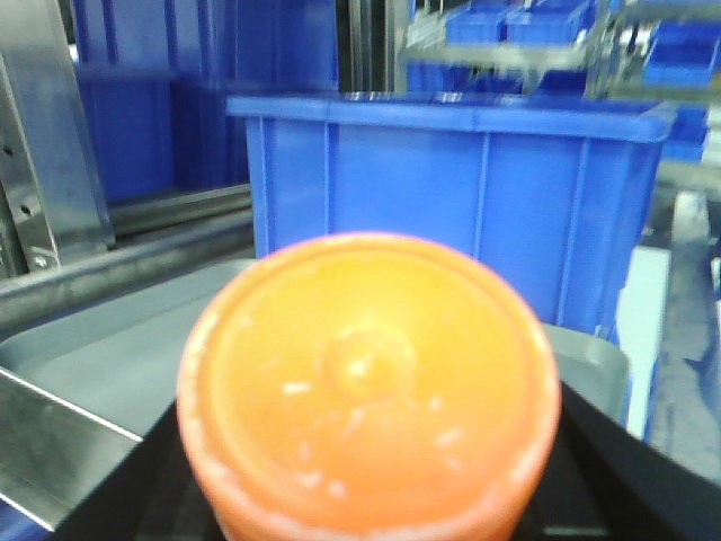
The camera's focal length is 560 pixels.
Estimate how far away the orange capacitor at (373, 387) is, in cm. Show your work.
Actual size ≈ 5.5 cm
Endpoints: (177, 387), (559, 387)
Size in pixels = 559 - 177 = 382 px
Depth = focal length * actual size / size in pixels = 560 * 5.5 / 382 = 8.1 cm
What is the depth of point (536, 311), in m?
0.418
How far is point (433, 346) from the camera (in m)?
0.085
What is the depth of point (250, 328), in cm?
8.7
